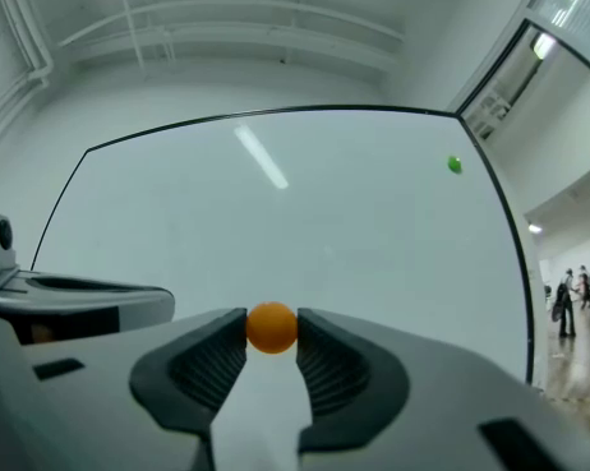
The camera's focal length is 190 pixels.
Measured from the camera, the whiteboard at column 374, row 240 is 10 inches away.
The real-world distance between the whiteboard at column 374, row 240 and the surface at column 95, row 204 is approximately 24 inches.
The orange magnet at column 272, row 326 is at a depth of 4 inches.
Given the surface at column 312, row 79 and the surface at column 249, row 322, the farther one from the lens is the surface at column 312, row 79.
The surface at column 192, row 56 lies at roughly 52 inches from the camera.
The vector from the orange magnet at column 272, row 326 to the surface at column 270, row 98 has a length of 65 inches.
The surface at column 95, row 204 sits 13 inches from the camera.
